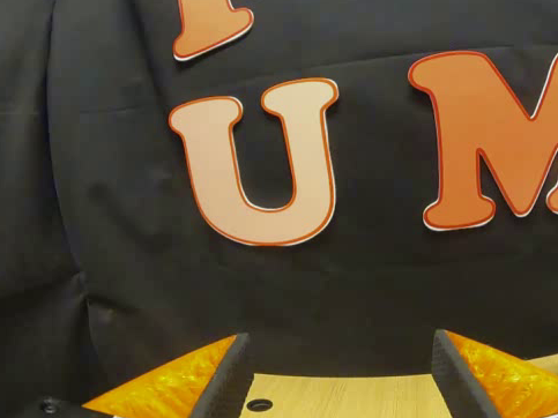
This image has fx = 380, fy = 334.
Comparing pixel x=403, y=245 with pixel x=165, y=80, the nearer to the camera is pixel x=403, y=245.
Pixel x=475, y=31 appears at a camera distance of 0.420 m.
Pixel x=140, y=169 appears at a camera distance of 0.686 m.
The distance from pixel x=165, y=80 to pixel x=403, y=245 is 0.539 m.
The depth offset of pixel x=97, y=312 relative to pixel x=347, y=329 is 0.199 m.
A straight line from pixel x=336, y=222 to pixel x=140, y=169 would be 0.398 m long.
